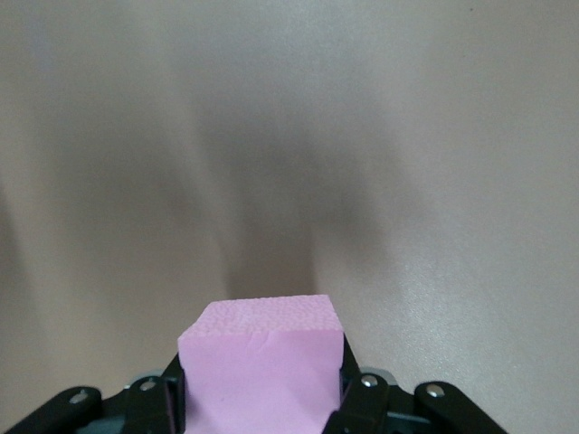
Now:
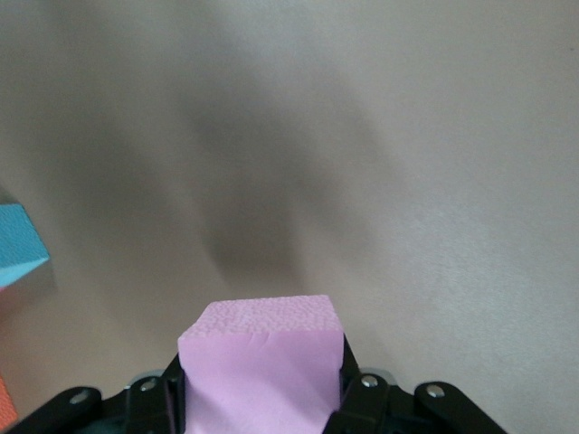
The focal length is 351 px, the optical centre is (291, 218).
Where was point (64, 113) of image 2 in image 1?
out of view
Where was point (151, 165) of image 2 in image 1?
[52, 58]
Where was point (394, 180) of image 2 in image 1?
[282, 112]
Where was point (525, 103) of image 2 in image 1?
[419, 56]
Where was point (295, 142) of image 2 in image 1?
[195, 58]
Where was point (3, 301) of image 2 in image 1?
out of view
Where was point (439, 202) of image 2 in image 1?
[321, 142]
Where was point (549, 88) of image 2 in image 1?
[444, 44]
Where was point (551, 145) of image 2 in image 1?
[437, 101]
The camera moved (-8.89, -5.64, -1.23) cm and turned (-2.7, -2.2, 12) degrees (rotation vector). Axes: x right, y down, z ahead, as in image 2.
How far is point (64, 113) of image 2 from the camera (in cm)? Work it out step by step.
Match in image 1: out of view, so can't triangulate
Depth by eye ≈ 31.2 cm
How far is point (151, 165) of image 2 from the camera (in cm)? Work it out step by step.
Match in image 1: (52, 58)
Lens distortion: small
Corrected for the turn = (52, 58) rotated by (2.7, 2.2, -12) degrees = (38, 94)
Shift in x = 38 − 151 = -113 px
Pixels from centre = 38 − 291 = -253 px
Depth = (focal length × move right − pixels from centre × move ahead) / shift = (351 × (-8.89) − (-253) × (-1.23)) / (-113) = (-3120.39 − 311.19) / (-113) = -3431.58 / (-113) = 30.4 cm
